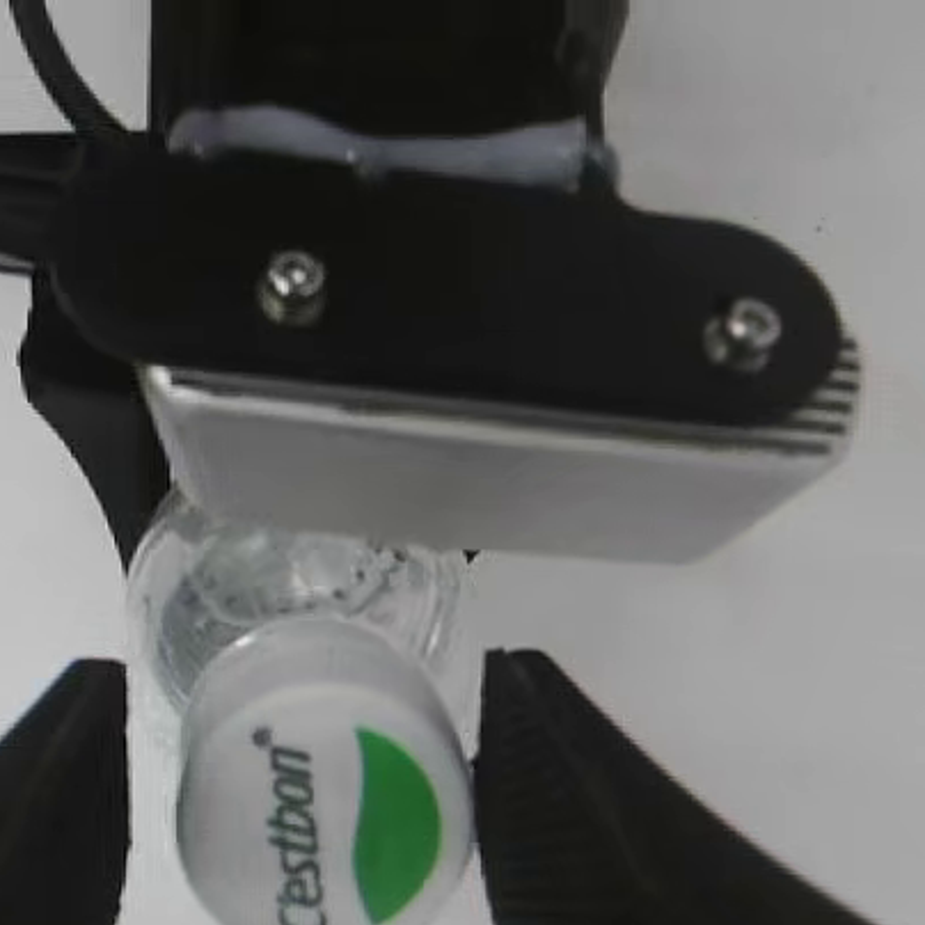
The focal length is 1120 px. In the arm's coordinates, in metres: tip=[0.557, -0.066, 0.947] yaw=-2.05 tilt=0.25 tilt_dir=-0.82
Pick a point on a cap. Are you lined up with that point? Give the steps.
Cap: pixel (319, 793)
Spot straight below the gripper: (308, 743)
Gap right in the picture ≈ 0.000 m
Gap up in the picture ≈ -0.002 m
Picture right, in the arm's axes = (cos(yaw), sin(yaw)) = (cos(-2.05), sin(-2.05)) = (-0.461, -0.887)
Picture up, in the arm's axes = (-sin(yaw), cos(yaw)) = (0.887, -0.461)
Move = gap right × picture right + gap up × picture up = 0.000 × (-0.461, -0.887) + (-0.002) × (0.887, -0.461) = (-0.002, 0.001) m
Goal = tip + move = (0.557, -0.066) + (-0.002, 0.001) = (0.555, -0.065) m
Distance to move = √((-0.002)² + 0.001²) = 0.002 m
Lined up (within 0.02 m)? 0.002 < 0.02, so yes
